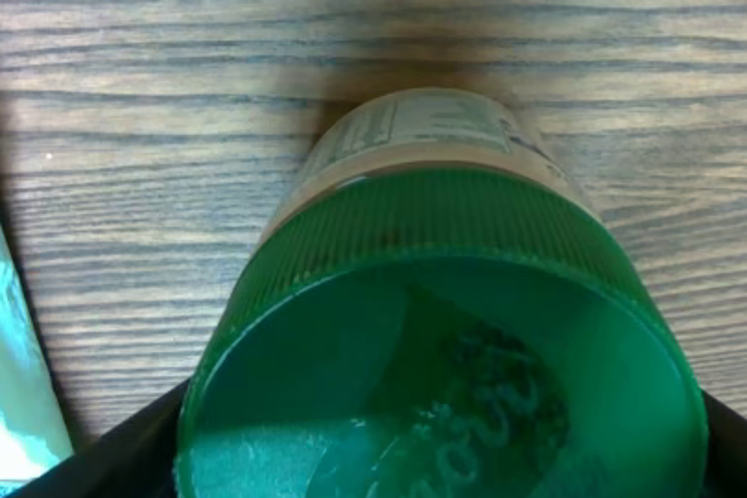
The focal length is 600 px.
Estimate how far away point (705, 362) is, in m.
0.171
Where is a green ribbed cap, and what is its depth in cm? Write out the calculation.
Position in the image: (443, 377)
Endpoints: (208, 345), (673, 342)
Size in pixels = √((673 − 208)² + (345 − 342)²) = 465 px
Real size ≈ 5.3 cm
Depth = focal length × real size / size in pixels = 600 × 5.3 / 465 = 6.8 cm
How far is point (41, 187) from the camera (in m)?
0.144
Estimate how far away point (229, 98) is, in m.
0.139
